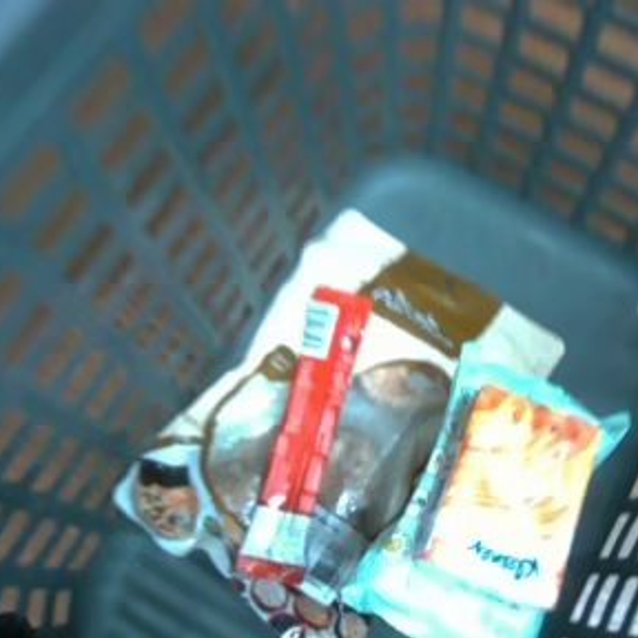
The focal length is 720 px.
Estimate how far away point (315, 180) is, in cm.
39.8
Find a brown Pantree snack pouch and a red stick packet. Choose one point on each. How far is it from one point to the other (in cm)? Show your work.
Brown Pantree snack pouch: pixel (184, 495), depth ≈ 36.9 cm
Red stick packet: pixel (337, 311), depth ≈ 39.4 cm
Difference in the image plane ≈ 12.3 cm
Depth difference = 39.4 - 36.9 = 2.5 cm
Straight-line distance = √(difference in the image plane² + depth difference²) = √(12.3² + 2.5²) = 12.6 cm
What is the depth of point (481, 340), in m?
0.411
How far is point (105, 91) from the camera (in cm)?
22.6
